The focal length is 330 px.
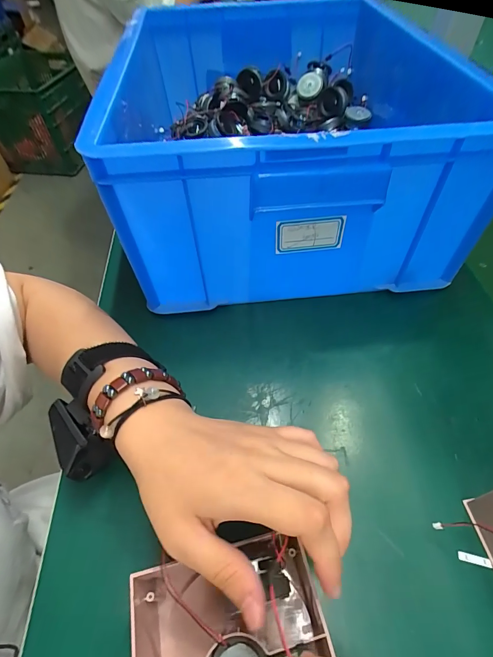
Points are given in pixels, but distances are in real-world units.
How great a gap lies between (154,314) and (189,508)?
0.24m

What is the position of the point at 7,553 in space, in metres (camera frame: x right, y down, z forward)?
(-0.156, 0.148, 0.213)

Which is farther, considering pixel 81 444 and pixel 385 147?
pixel 385 147

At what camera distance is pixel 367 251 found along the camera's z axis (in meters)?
0.33

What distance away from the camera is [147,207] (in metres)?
0.29

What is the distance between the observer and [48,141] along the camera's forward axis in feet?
7.10

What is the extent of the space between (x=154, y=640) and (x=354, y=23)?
799mm

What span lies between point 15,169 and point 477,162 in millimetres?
2578

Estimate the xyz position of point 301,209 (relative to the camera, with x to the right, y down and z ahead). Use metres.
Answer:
(0.045, -0.093, 0.274)

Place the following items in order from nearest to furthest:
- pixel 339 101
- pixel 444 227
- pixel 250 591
pixel 250 591
pixel 444 227
pixel 339 101

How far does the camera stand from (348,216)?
29.9cm

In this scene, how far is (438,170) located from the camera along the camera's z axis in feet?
0.89

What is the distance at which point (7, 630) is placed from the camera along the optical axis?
0.20 metres

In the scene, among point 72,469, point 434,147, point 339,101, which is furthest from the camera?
point 339,101

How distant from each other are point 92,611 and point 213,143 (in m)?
0.33

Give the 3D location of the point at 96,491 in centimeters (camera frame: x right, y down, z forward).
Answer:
(-11.7, 12.9, 25.6)

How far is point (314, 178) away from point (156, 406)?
0.20 meters

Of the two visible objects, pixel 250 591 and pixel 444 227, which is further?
pixel 444 227

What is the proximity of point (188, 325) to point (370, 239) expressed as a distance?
20.2 centimetres

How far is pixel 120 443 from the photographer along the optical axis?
196 millimetres

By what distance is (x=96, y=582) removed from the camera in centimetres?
22.6

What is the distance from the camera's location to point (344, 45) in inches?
20.96

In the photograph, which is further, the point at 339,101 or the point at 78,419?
the point at 339,101
